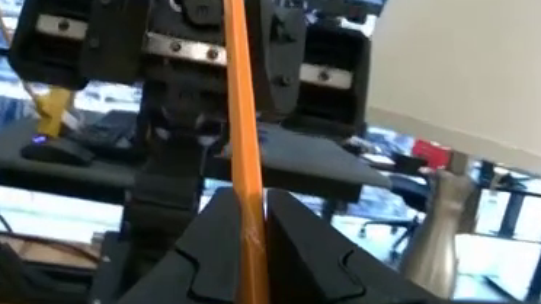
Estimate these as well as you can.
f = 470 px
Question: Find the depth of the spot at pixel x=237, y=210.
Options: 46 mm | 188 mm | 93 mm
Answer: 93 mm

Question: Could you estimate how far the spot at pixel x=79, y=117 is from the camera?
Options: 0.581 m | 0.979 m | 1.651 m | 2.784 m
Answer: 0.979 m

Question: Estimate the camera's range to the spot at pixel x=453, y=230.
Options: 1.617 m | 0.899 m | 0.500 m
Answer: 0.500 m

